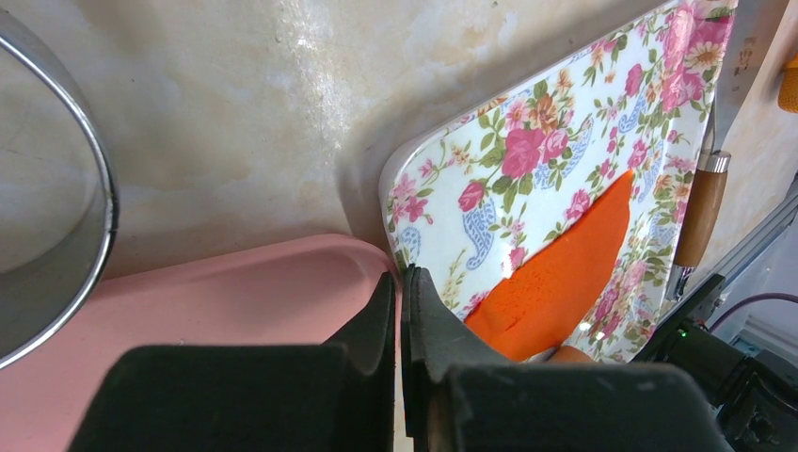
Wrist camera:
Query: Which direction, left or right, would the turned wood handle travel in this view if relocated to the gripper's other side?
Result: left
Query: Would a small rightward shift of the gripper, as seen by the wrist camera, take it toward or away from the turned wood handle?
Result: toward
